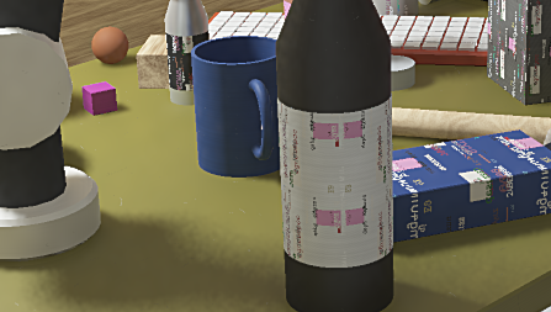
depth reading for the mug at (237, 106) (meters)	1.18
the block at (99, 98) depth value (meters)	1.35
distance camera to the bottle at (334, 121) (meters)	0.90
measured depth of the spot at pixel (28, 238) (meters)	1.05
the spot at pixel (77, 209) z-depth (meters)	1.07
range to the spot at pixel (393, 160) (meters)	1.12
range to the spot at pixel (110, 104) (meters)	1.36
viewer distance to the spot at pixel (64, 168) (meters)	1.10
